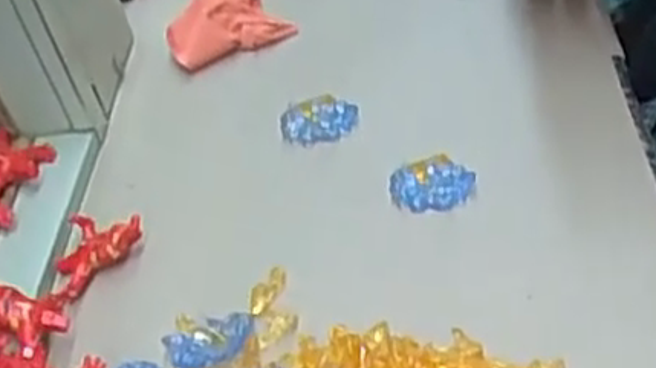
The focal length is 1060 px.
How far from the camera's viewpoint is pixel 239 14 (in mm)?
630

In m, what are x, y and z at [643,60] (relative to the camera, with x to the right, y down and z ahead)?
(0.220, -0.087, 0.724)

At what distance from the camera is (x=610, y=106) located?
607 millimetres

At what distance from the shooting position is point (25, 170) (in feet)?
1.746

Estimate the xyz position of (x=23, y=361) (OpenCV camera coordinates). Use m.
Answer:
(-0.119, 0.070, 0.434)

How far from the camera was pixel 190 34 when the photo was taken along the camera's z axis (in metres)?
0.617

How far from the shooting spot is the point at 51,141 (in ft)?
1.846

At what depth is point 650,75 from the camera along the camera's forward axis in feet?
2.374

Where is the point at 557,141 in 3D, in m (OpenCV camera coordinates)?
(0.139, -0.026, 0.632)

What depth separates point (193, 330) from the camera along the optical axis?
17.03 inches

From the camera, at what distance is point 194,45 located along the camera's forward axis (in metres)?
0.611

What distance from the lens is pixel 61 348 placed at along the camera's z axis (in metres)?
0.463
